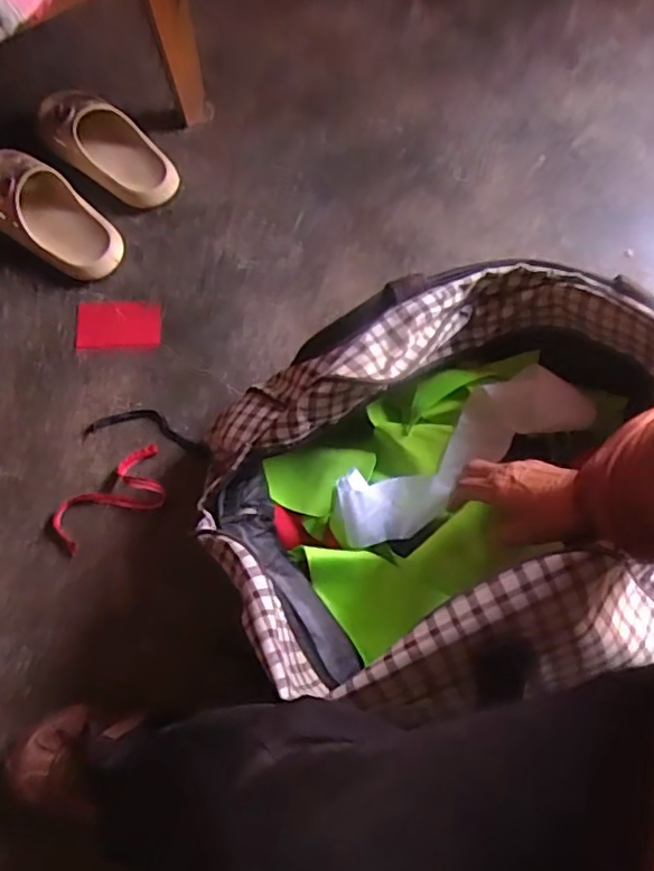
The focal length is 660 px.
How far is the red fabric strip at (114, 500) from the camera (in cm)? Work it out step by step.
Edges: (52, 537), (154, 479)
Actual size ≈ 12.8 cm
Apparent size = √((154 − 52)² + (537 − 479)²) = 117 px
Distance = focal length × actual size / apparent size = 660 × 12.8 / 117 = 72.2 cm
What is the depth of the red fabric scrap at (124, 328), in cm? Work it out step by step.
Edges: (76, 325), (162, 325)
Actual size ≈ 10.5 cm
Apparent size = 162 − 76 = 86 px
Distance = focal length × actual size / apparent size = 660 × 10.5 / 86 = 80.6 cm
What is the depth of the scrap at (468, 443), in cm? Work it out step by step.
Edges: (337, 536), (578, 389)
Actual size ≈ 27.2 cm
Apparent size = √((578 − 337)² + (536 − 389)²) = 282 px
Distance = focal length × actual size / apparent size = 660 × 27.2 / 282 = 63.7 cm
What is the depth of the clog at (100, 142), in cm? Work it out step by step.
Edges: (42, 101), (176, 194)
Actual size ≈ 20.8 cm
Apparent size = √((176 − 42)² + (194 − 101)²) = 163 px
Distance = focal length × actual size / apparent size = 660 × 20.8 / 163 = 84.2 cm
